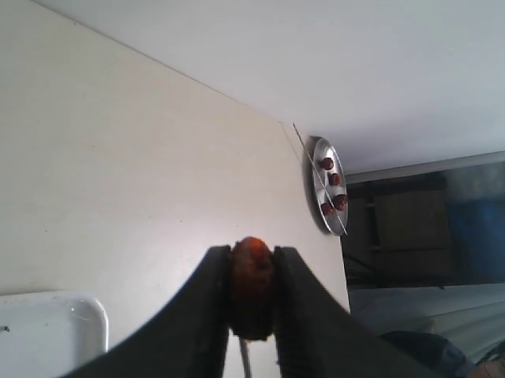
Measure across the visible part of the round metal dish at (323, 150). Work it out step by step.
Physical size: about 20.0 cm
Edges: (323, 138), (336, 234)
Size in the image = sqrt((336 - 323)^2 + (234 - 138)^2) = 97 px
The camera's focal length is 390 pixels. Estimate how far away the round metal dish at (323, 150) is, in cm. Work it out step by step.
Depth = focal length * physical size / size in the image = 390 * 20.0 / 97 = 80.4 cm
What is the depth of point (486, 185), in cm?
302.1
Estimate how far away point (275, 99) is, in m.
0.560
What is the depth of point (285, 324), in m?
0.093
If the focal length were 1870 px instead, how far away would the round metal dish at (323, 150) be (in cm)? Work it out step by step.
Depth = focal length * physical size / size in the image = 1870 * 20.0 / 97 = 385.6 cm
